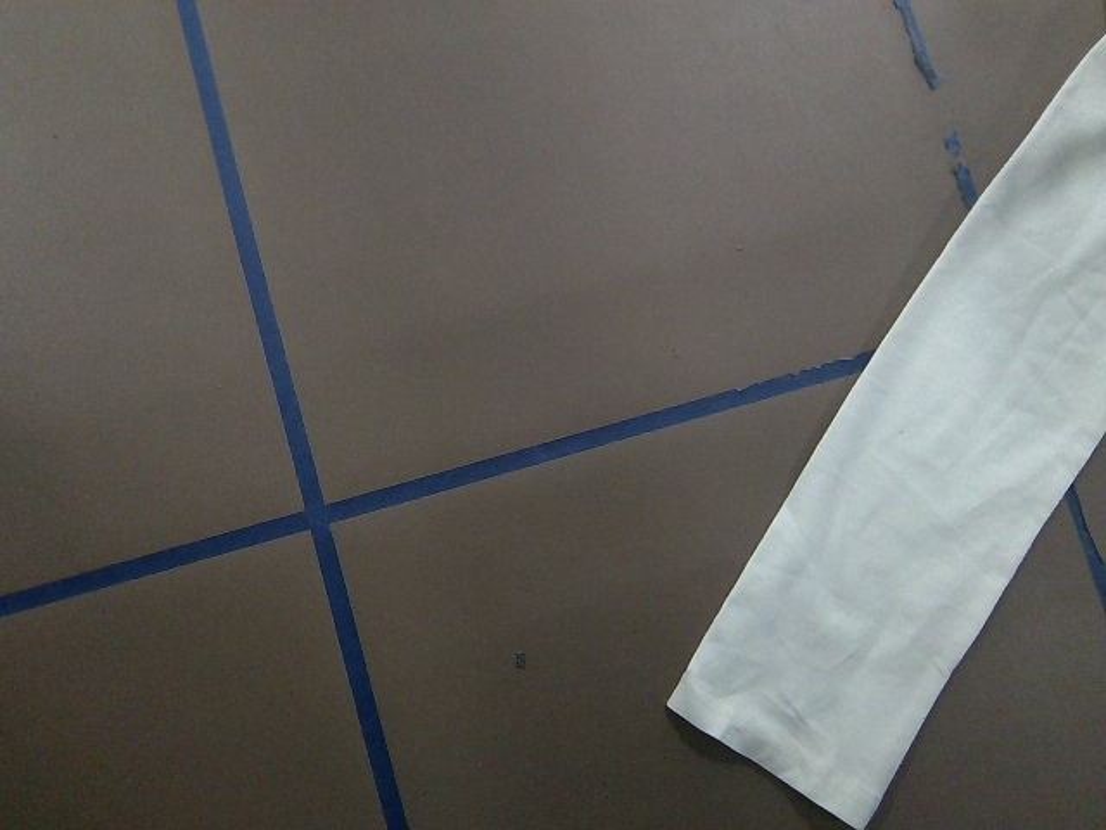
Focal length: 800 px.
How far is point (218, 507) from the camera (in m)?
0.40
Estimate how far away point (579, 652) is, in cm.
41.0
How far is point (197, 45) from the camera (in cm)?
43.3
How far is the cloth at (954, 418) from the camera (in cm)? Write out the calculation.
Actual size: about 13.0 cm
Edges: (869, 366), (1067, 487)
Apparent size = sqrt((1067 - 869)^2 + (487 - 366)^2) = 232 px
Depth = focal length * actual size / apparent size = 800 * 13.0 / 232 = 44.8 cm
